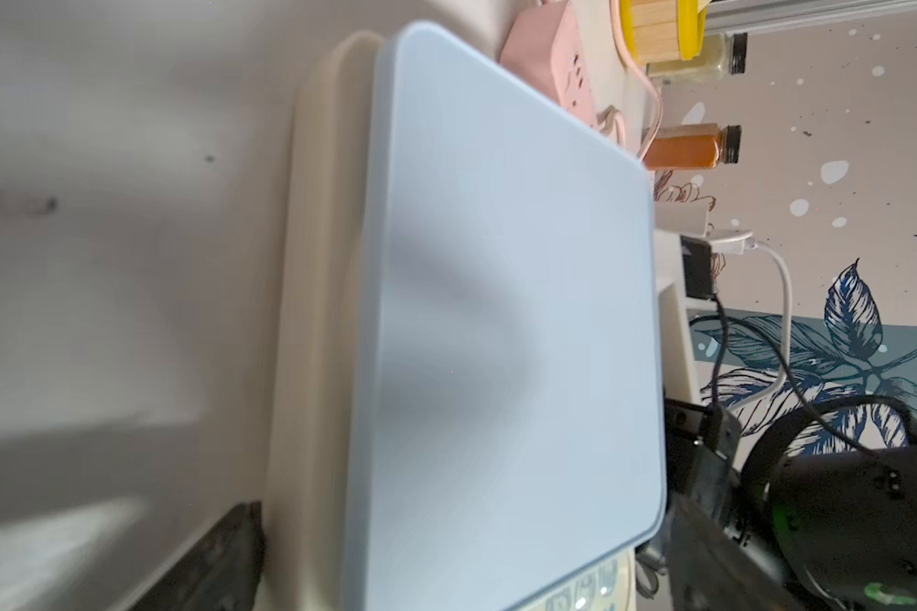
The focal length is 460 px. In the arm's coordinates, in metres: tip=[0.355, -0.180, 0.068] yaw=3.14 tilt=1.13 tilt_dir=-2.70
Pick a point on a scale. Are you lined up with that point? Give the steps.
Scale: at (335, 450)
Where the gripper would land if it went straight down: (452, 521)
Gap right in the picture ≈ -0.014 m
Gap up in the picture ≈ 0.016 m
Picture right, in the arm's axes = (cos(yaw), sin(yaw)) = (cos(3.14), sin(3.14)) = (-1.000, 0.002)
Picture up, in the arm's axes = (-sin(yaw), cos(yaw)) = (-0.002, -1.000)
Move = gap right · picture right + gap up · picture up = -0.014 · (-1.000, 0.002) + 0.016 · (-0.002, -1.000) = (0.014, -0.016) m
New position = tip + move = (0.355, -0.180) + (0.014, -0.016) = (0.369, -0.196) m
Length of the move = √(0.014² + (-0.016)²) = 0.021 m
Lined up (within 0.02 m)? 0.021 ≥ 0.02, so no
